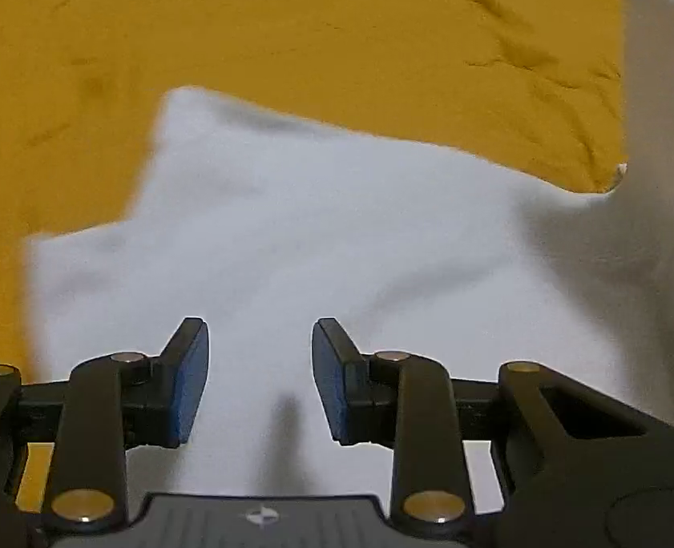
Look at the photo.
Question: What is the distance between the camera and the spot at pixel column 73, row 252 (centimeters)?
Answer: 21.1 centimeters

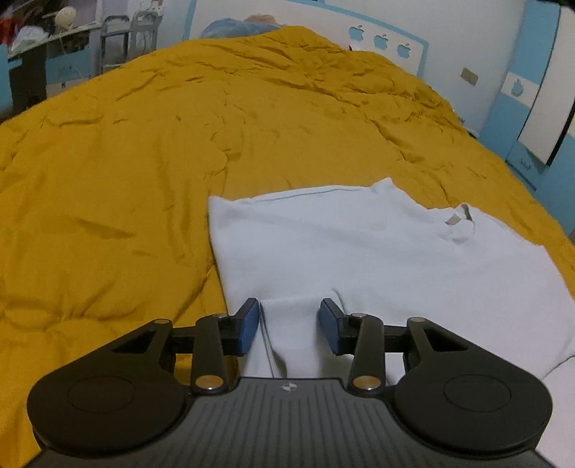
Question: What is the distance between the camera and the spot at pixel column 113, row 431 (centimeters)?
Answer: 3.8 centimeters

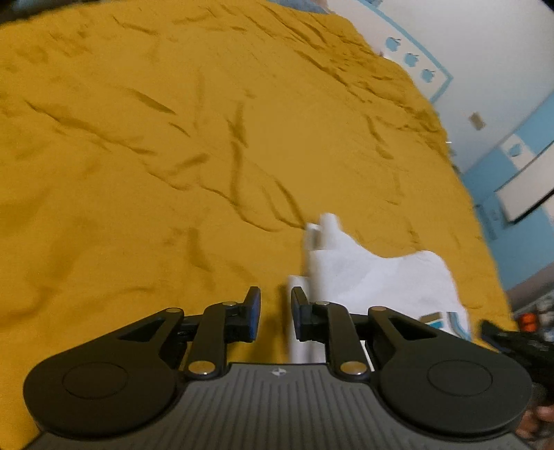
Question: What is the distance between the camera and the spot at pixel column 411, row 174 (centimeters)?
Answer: 53.8 centimeters

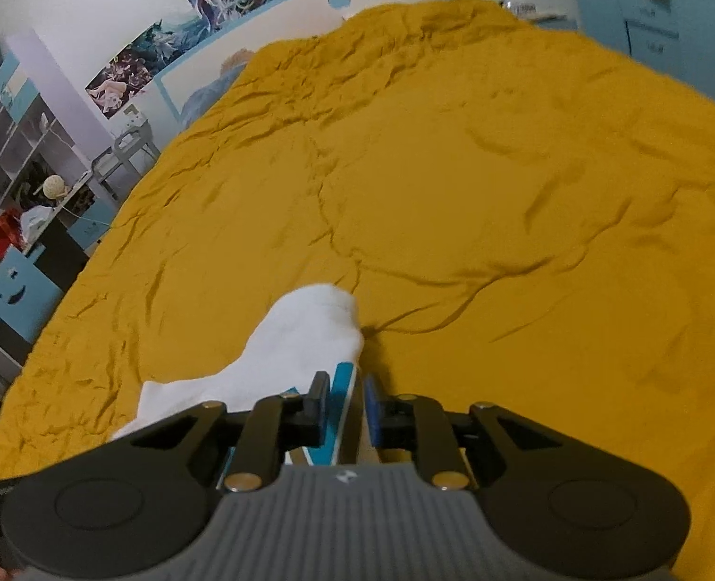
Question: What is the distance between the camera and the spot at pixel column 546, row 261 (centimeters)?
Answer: 23.9 centimeters

